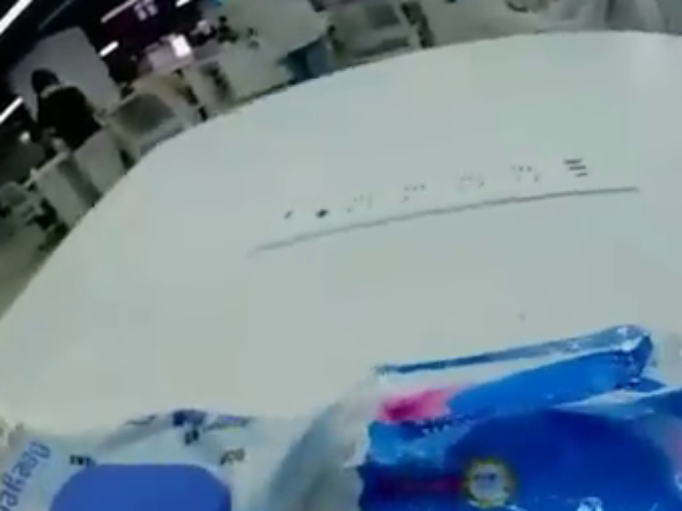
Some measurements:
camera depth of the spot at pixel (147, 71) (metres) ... 2.68
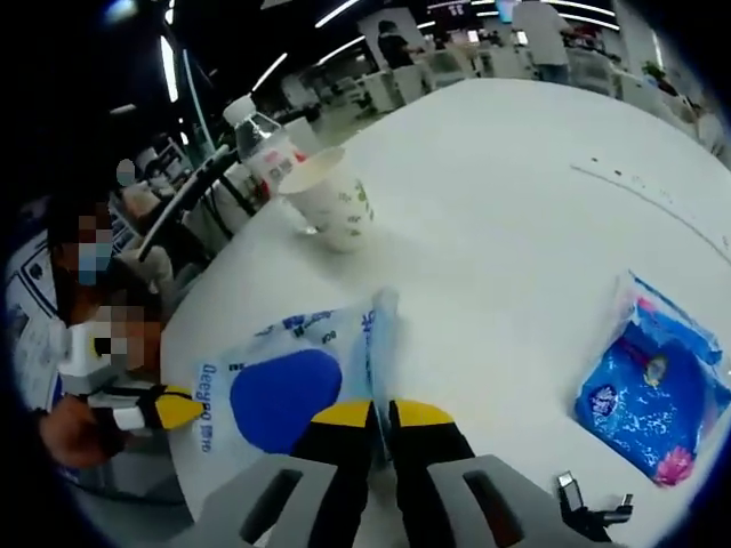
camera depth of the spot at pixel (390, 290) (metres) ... 0.18
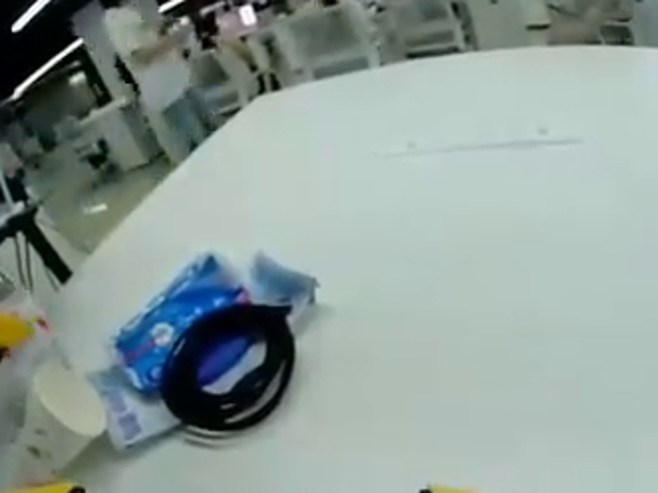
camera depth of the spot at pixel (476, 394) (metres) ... 0.25
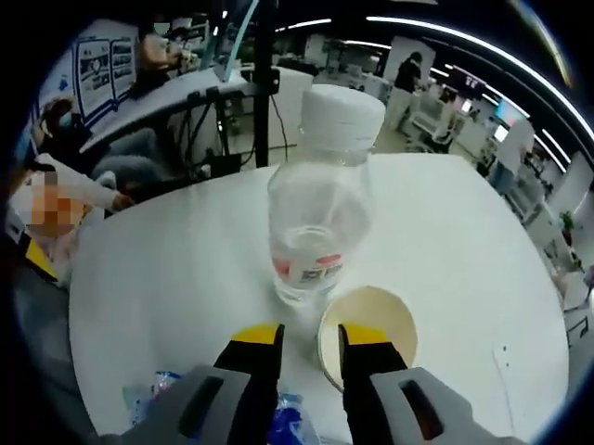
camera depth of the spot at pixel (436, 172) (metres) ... 0.42
